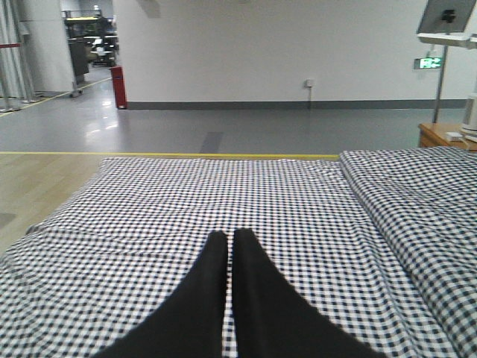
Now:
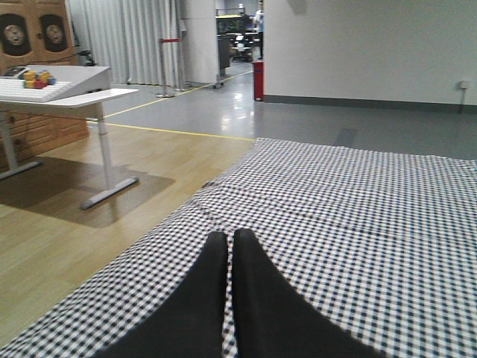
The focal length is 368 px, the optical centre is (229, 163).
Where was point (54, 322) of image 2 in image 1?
out of view
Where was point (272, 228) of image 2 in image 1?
[107, 282]
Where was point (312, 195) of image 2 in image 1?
[162, 224]
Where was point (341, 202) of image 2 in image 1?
[193, 229]
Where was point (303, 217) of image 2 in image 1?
[148, 258]
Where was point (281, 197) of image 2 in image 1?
[124, 233]
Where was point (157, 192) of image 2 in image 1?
out of view
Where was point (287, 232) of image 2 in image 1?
[126, 284]
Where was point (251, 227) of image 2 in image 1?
[79, 287]
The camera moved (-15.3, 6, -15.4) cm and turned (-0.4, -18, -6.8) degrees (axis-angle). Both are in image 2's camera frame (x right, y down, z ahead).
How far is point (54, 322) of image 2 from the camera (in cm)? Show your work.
In image 1: out of view, so can't triangulate
Depth by eye ≈ 76.1 cm
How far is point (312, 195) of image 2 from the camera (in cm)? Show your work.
In image 1: (162, 224)
Lens distortion: small
Corrected for the turn = (162, 224) rotated by (0.4, 18, 6.8) degrees = (272, 219)
Disparity in x = 272 - 312 = -40 px
Pixels from centre = 272 - 229 = 43 px
Depth = (focal length · move right - pixels from centre · move ahead) / disparity = (368 · (-15.3) - 43 · (-15.4)) / (-40) = (-5630.4 - (-662.2)) / (-40) = -4968.2 / (-40) = 124.2 cm
